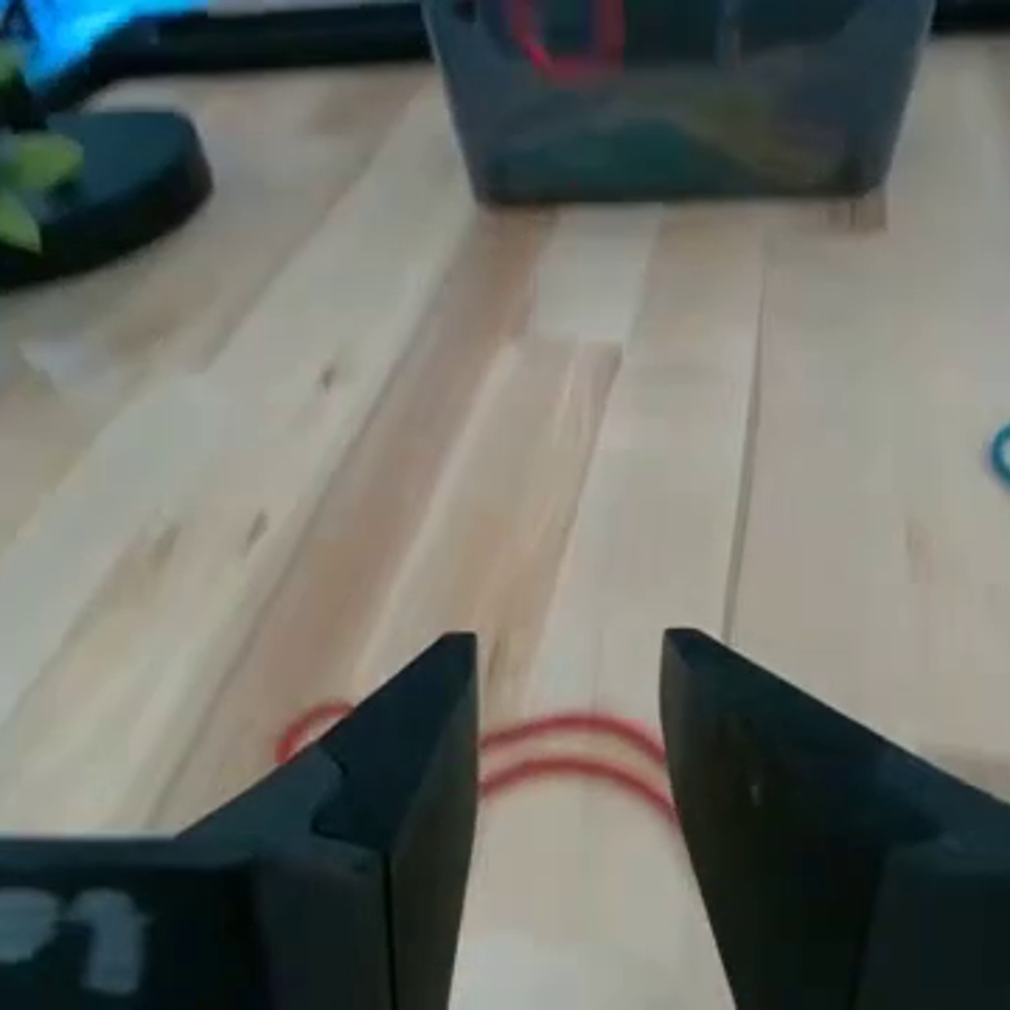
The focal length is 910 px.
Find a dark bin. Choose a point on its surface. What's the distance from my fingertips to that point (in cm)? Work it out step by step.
Where the fingertips would meet: pixel (579, 673), depth ~ 11.0 cm
Dark bin: pixel (629, 99), depth ~ 35.6 cm
Ahead = object depth - fingertip depth = 35.6 - 11.0 = 24.6 cm
Right of the fingertips ~ 4.3 cm
Down from the fingertips ~ -18.2 cm
Distance = sqrt(ahead**2 + right**2 + down**2) = sqrt(24.6**2 + 4.3**2 + (-18.2)**2) = 30.9 cm
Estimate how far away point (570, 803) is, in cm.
19.6
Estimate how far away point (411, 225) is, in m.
0.407
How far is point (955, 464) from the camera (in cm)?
25.4
